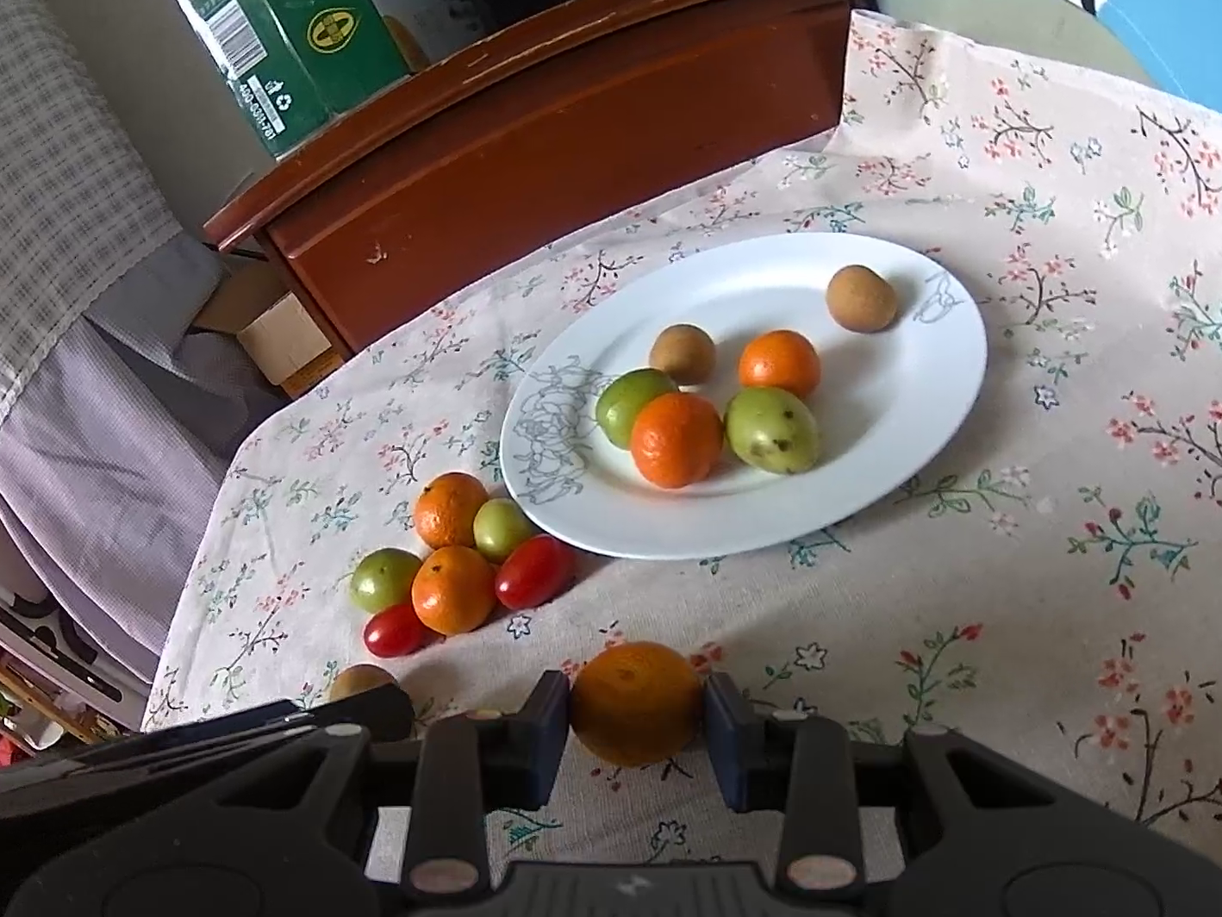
**With a dark bar growing down from the image's top, would the orange at (638,697) stay uncovered longer than the green fruit at (628,394)?
A) no B) yes**
B) yes

**In 'the orange at (638,697) is ___ the camera than the green fruit at (628,394)', which phrase, farther from or closer to, would make the sentence right?
A) farther from B) closer to**
B) closer to

